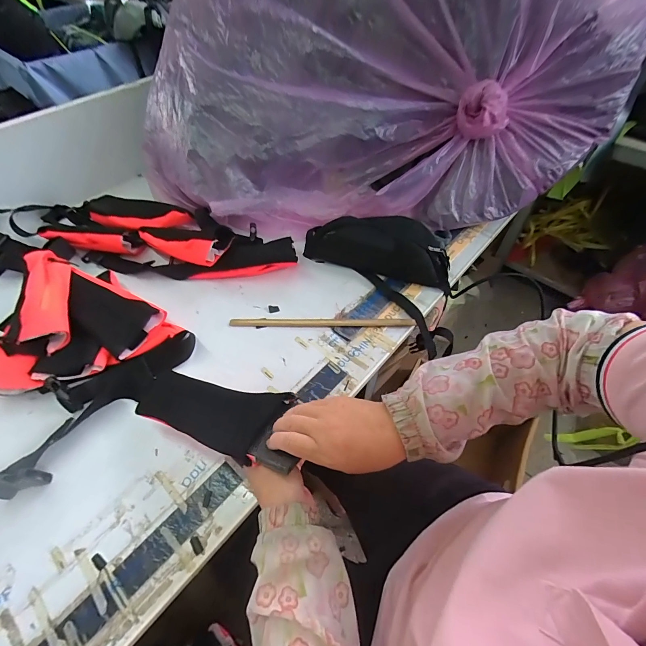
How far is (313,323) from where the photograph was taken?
596mm

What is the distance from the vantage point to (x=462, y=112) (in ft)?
2.073

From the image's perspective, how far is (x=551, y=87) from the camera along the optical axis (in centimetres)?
62.1

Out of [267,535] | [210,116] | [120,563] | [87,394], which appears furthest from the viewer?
[210,116]

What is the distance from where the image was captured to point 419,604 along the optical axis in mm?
293

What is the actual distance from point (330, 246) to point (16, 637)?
0.700 meters

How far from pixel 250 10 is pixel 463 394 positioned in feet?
2.706

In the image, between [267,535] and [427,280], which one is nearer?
[267,535]

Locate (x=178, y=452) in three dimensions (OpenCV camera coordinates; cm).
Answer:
(-21.3, 19.1, 47.4)

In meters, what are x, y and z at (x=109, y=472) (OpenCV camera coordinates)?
(-0.304, 0.212, 0.459)

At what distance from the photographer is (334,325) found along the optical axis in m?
0.588

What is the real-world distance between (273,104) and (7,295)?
65.5cm

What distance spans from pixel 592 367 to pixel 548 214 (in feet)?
4.805

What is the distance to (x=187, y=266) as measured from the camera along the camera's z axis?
2.214ft

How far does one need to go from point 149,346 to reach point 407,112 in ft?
2.132

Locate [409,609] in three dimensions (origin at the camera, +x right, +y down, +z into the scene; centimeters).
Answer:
(8.0, 26.8, 30.2)

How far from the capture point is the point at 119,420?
1.635ft

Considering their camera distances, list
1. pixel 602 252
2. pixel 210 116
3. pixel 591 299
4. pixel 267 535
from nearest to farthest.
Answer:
1. pixel 267 535
2. pixel 210 116
3. pixel 591 299
4. pixel 602 252

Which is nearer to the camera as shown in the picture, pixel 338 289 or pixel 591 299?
pixel 338 289

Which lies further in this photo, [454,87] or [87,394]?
[454,87]

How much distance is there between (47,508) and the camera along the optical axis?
1.417 ft

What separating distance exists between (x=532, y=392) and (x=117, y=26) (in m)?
2.176

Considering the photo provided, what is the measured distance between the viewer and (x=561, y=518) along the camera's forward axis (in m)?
0.228
